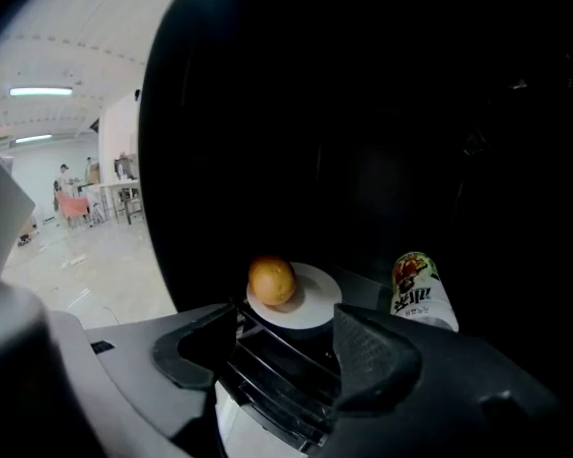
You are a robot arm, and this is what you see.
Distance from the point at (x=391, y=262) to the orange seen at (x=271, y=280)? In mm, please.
approximately 258 millimeters
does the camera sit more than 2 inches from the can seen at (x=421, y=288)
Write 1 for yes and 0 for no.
1
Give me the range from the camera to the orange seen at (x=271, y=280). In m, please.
approximately 0.190 meters
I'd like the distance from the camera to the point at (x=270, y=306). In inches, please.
approximately 8.1 inches
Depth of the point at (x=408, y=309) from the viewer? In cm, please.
approximately 13.5 centimeters
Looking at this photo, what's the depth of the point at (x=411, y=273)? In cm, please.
approximately 19.2 centimeters
